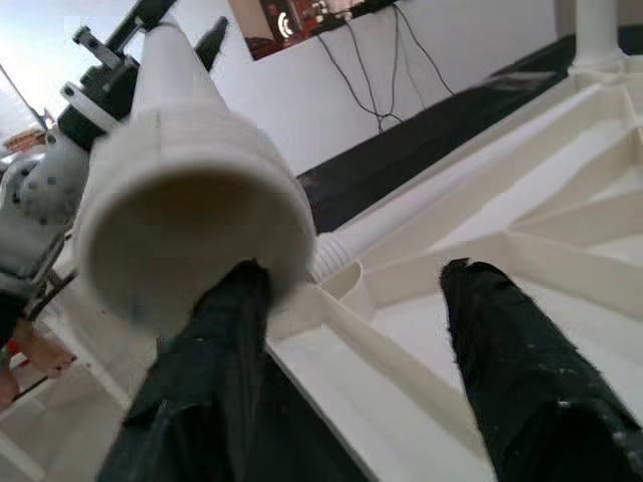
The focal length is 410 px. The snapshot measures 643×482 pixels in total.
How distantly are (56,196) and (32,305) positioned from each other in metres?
0.088

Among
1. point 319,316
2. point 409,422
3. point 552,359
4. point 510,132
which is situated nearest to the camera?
point 552,359

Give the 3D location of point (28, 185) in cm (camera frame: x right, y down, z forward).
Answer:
(-20.8, -3.8, 28.7)

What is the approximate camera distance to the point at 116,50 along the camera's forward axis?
28.6cm

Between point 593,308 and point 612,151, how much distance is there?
0.485ft

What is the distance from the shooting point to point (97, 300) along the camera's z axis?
8.5 centimetres

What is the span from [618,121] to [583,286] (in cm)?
23.2

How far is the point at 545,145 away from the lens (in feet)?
1.188

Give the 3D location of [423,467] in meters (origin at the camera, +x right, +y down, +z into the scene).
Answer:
(0.040, 0.091, 0.161)

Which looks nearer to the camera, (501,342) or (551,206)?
(501,342)

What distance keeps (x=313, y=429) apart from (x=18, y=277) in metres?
0.241

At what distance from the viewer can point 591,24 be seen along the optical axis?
0.425 meters

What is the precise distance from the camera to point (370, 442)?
0.176 m

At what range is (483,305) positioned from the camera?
3.12 inches

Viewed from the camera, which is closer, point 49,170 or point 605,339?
point 605,339

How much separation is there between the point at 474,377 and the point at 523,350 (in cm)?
1.6

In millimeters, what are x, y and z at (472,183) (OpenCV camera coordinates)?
(126, -46, 339)

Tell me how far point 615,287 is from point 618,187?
114mm

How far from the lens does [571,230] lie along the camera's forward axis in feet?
0.830

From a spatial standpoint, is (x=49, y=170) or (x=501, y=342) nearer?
(x=501, y=342)

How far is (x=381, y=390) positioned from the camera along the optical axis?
20.0 centimetres

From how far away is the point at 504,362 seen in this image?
0.070m

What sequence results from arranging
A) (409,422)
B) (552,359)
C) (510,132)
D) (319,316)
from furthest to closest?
(510,132), (319,316), (409,422), (552,359)
